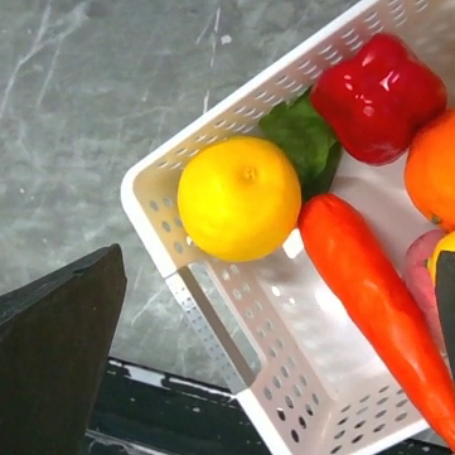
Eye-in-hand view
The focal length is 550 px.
the lemon at [237, 193] measured width: 7 centimetres
distance between the white perforated basket at [329, 411] and the lemon at [237, 193]: 17 centimetres
farther item, the white perforated basket vs the red pepper at [378, 96]: the white perforated basket
